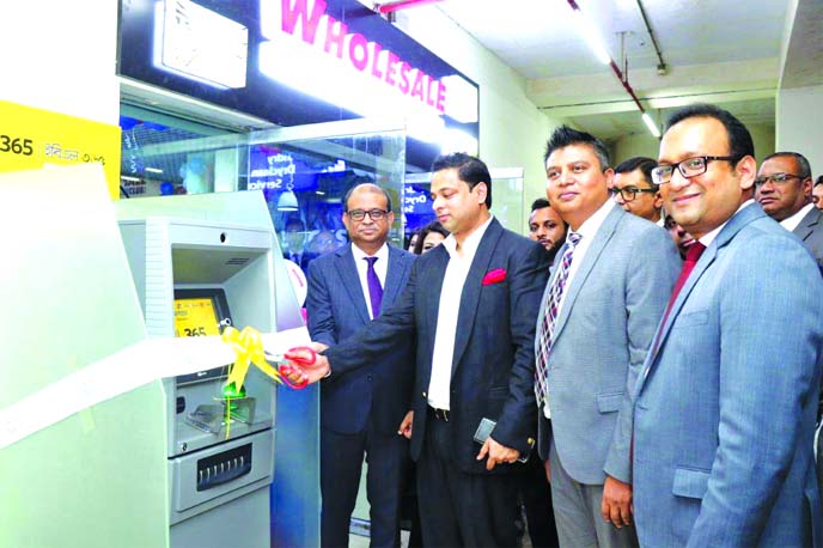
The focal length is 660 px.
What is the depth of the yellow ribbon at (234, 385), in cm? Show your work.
Endpoints: (249, 326), (251, 424)
Physical span ≈ 27.4 cm
Apparent span = √((251 − 249)² + (424 − 326)²) = 98 px
Depth = focal length × physical span ÷ apparent span = 660 × 27.4 ÷ 98 = 184.5 cm
